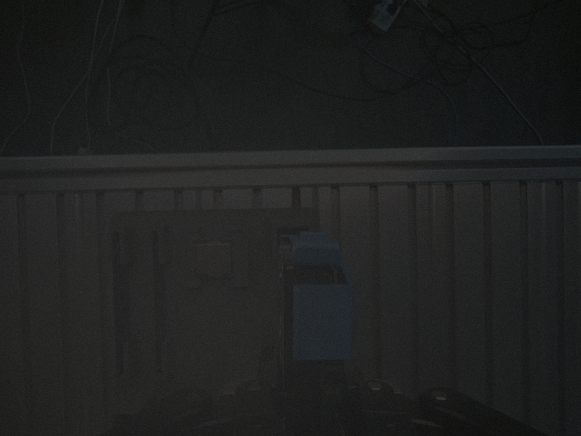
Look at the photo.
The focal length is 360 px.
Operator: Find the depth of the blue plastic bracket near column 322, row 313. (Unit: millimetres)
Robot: 112
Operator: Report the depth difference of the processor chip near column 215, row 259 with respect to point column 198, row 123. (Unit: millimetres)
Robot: -856
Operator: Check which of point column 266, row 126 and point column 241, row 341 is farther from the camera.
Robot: point column 266, row 126
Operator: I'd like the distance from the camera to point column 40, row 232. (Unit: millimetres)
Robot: 360
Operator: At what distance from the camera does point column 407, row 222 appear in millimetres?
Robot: 373
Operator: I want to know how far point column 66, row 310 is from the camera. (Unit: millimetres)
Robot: 362
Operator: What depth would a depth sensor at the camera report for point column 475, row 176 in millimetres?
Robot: 372
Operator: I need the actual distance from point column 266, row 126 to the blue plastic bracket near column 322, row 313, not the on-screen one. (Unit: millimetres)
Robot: 1154
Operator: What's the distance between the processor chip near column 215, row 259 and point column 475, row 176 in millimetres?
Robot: 278
